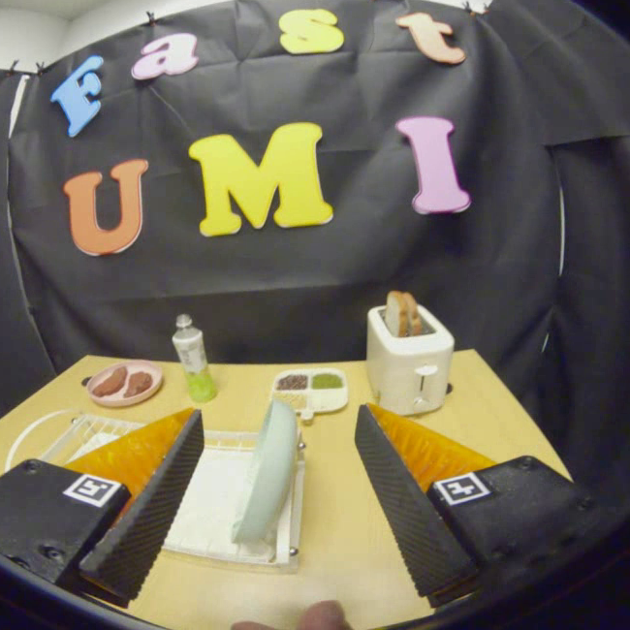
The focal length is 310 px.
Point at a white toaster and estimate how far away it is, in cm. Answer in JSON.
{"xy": [409, 360], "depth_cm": 46.3}
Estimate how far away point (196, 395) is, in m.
0.607
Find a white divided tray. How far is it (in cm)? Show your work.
Position in the image: (311, 391)
Edges: (276, 397), (348, 391)
Apparent size = √((348 - 276)² + (397 - 391)²) = 72 px
Physical size ≈ 14.6 cm
Depth = focal length × physical size / apparent size = 310 × 14.6 / 72 = 62.9 cm
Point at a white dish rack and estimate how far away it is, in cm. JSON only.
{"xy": [226, 505], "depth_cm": 31.6}
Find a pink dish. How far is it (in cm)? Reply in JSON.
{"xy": [124, 384], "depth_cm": 65.4}
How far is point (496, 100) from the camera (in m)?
0.537
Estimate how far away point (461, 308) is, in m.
0.753
